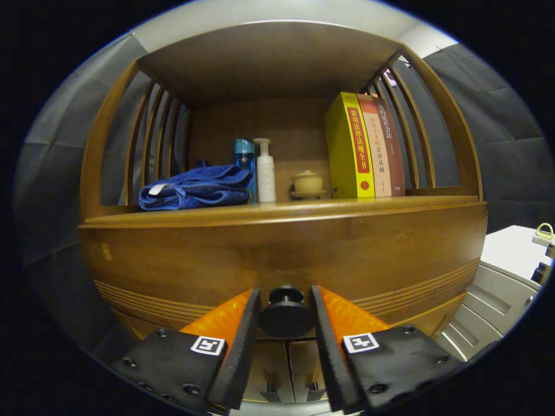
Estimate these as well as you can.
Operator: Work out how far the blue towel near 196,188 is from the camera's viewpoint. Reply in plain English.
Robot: The distance between the lens and the blue towel near 196,188 is 25.3 cm.
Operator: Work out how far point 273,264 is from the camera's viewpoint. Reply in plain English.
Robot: The distance between the lens and point 273,264 is 14.6 cm.
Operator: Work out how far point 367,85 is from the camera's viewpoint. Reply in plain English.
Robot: The distance between the lens and point 367,85 is 39.2 cm.
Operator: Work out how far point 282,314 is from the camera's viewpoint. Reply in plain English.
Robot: The distance between the lens and point 282,314 is 11.0 cm.
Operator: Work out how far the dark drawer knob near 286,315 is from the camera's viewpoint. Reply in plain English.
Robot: The distance between the lens and the dark drawer knob near 286,315 is 11.0 cm.
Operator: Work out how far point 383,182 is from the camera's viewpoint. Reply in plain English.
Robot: The distance between the lens and point 383,182 is 34.1 cm.
